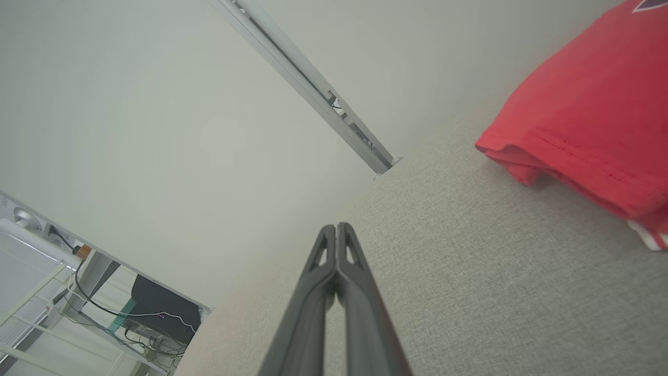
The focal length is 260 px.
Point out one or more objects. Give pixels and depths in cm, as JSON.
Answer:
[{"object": "garment", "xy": [589, 119], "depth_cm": 15.0}]

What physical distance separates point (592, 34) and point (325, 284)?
295mm

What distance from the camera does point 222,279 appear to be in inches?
42.12

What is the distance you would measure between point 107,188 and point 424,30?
1058 millimetres

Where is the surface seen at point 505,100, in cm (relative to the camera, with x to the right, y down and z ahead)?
(22.5, -13.9, 32.8)

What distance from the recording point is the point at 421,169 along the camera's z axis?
1.192 feet

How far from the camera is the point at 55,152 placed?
78.2cm

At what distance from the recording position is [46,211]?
0.902 m

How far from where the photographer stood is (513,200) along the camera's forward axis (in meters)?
0.219

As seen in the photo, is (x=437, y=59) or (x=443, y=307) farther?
(x=437, y=59)

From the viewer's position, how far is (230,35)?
23.61 inches

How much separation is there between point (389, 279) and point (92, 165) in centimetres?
101.4

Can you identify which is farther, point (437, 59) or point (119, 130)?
point (119, 130)

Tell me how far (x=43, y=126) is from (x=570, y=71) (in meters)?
1.171

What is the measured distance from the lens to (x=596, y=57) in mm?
176

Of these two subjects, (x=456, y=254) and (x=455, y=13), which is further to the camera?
(x=455, y=13)

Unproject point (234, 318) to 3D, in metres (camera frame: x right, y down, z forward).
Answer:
(-0.200, 0.228, 0.523)

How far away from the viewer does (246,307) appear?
515mm
